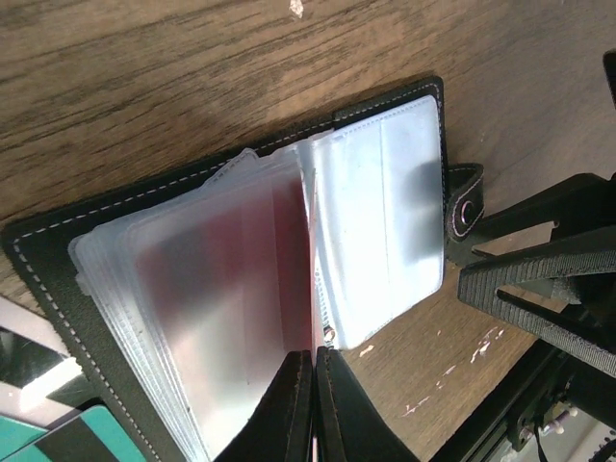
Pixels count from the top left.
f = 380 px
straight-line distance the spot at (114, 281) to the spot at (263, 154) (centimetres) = 6
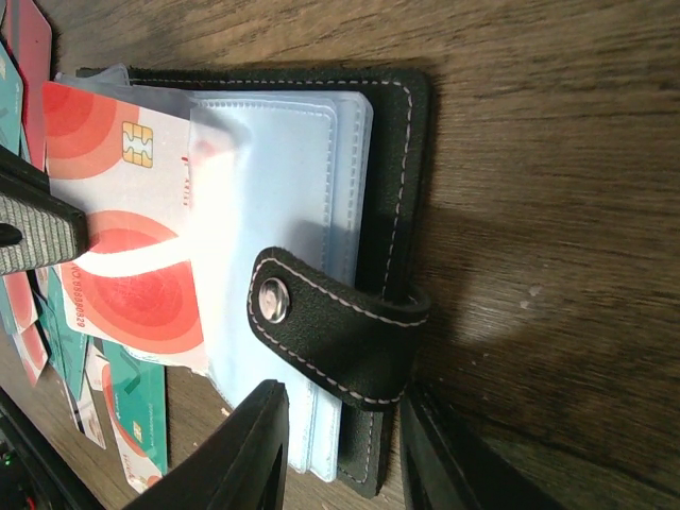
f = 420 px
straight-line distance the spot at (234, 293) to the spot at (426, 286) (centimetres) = 5
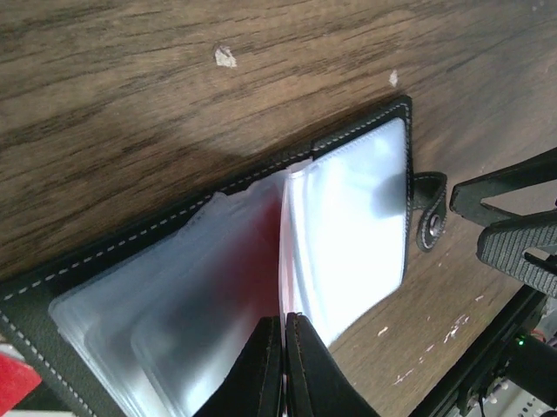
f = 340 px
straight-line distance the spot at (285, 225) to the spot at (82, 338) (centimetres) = 7
